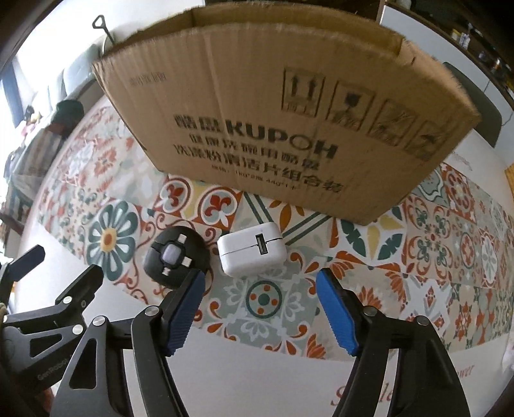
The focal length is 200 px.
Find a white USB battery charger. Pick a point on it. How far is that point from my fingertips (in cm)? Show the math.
Where the fingertips would meet: at (261, 275), depth ≈ 12.9 cm
White USB battery charger: at (254, 249), depth ≈ 12.7 cm
Forward = object depth - fingertip depth = 12.7 - 12.9 = -0.2 cm
Right of the fingertips ≈ -0.5 cm
Down from the fingertips ≈ -1.8 cm
Distance = sqrt(forward^2 + right^2 + down^2) = sqrt((-0.2)^2 + (-0.5)^2 + (-1.8)^2) = 1.9 cm
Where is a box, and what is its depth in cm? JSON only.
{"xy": [313, 107], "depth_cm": 7.9}
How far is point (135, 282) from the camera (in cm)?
16.1
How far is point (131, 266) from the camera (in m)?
0.167
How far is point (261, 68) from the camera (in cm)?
6.6
